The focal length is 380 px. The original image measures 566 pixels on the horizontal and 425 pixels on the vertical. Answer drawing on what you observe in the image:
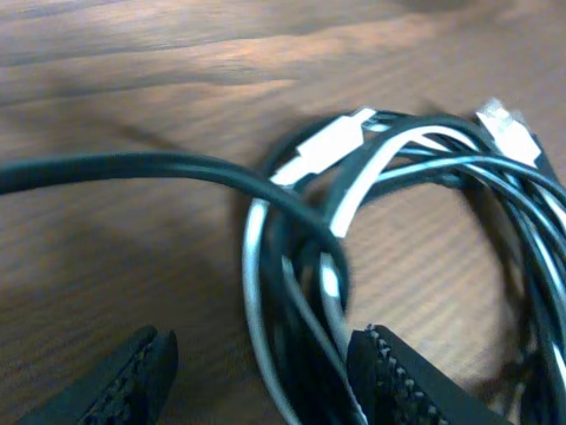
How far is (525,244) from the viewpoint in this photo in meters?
0.14

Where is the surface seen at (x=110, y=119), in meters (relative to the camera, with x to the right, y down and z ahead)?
(-0.055, -0.030, 0.120)

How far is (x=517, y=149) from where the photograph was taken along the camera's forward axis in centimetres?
14.7

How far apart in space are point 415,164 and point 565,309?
0.07m

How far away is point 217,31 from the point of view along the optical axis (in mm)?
148

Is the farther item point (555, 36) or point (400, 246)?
point (555, 36)

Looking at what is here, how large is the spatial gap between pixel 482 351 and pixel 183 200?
0.12 meters

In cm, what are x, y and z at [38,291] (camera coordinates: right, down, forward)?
(-6.4, 2.1, 9.6)

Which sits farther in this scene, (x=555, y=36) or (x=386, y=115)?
(x=555, y=36)

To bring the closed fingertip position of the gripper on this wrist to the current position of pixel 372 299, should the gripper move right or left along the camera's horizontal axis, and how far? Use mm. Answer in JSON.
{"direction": "right", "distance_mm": 35}

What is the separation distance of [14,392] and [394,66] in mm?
180

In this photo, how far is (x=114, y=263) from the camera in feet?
0.34

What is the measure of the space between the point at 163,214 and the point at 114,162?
0.068 feet

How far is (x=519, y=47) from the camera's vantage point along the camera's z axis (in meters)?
0.21

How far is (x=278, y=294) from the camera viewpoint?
10.7 cm

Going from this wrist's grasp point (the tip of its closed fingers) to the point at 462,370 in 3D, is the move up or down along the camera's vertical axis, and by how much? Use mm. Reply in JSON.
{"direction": "down", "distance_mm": 19}

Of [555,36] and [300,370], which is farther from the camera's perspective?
[555,36]

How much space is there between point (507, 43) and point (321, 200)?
0.16 meters

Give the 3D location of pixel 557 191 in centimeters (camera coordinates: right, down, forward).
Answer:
(9.4, -0.7, 13.6)

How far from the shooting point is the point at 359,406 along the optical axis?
0.337ft

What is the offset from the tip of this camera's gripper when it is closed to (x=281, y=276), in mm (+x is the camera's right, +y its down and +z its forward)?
(5, -16, 13)

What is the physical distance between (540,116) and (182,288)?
0.20m

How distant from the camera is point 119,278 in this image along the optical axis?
0.342ft

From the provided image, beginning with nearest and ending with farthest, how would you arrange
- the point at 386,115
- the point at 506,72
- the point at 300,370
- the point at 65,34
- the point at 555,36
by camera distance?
the point at 300,370 < the point at 65,34 < the point at 386,115 < the point at 506,72 < the point at 555,36

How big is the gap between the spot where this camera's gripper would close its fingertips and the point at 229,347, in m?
0.02

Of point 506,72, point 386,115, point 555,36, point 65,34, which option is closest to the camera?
point 65,34

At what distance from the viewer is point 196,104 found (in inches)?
5.23
